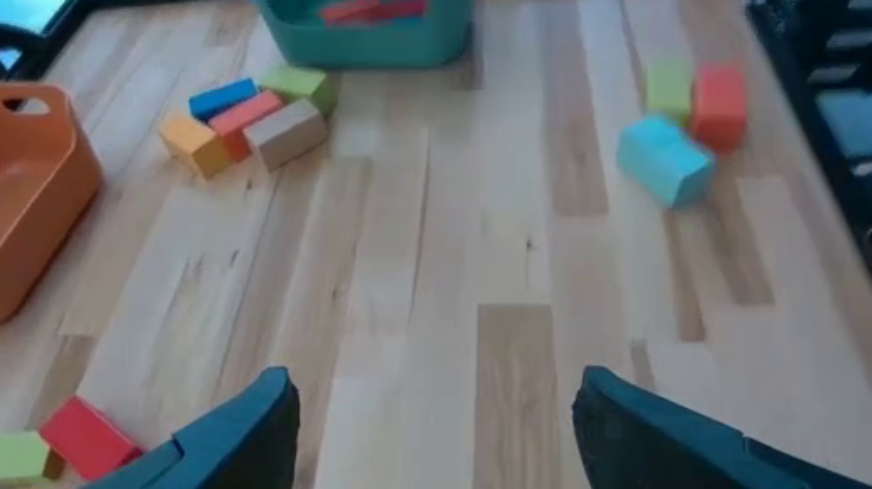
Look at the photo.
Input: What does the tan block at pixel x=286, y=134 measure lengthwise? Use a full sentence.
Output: At its longest, the tan block at pixel x=286, y=134 measures roughly 6.4 cm.
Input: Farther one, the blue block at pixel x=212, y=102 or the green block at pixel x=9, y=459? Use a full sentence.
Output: Between the blue block at pixel x=212, y=102 and the green block at pixel x=9, y=459, the more distant from the lens is the blue block.
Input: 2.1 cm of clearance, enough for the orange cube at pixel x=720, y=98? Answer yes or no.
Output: No.
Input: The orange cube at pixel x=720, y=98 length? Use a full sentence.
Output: The real-world length of the orange cube at pixel x=720, y=98 comes to approximately 6.8 cm.
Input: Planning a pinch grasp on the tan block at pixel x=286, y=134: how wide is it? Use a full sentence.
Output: The real-world width of the tan block at pixel x=286, y=134 is close to 4.0 cm.
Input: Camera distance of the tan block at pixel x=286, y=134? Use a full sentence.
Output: Relative to the camera, the tan block at pixel x=286, y=134 sits at a depth of 45.1 cm.
